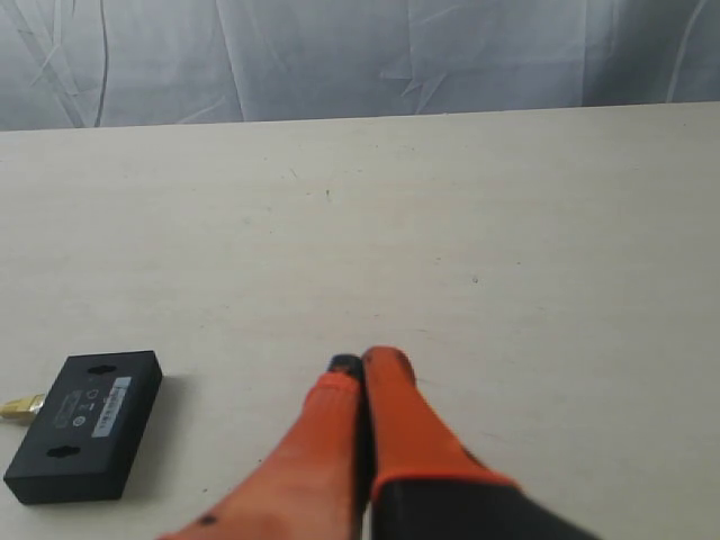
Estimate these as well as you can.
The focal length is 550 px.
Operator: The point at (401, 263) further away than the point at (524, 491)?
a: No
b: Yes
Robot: b
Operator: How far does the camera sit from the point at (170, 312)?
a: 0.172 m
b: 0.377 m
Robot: b
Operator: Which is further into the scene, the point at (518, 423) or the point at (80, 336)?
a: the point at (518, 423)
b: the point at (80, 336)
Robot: b
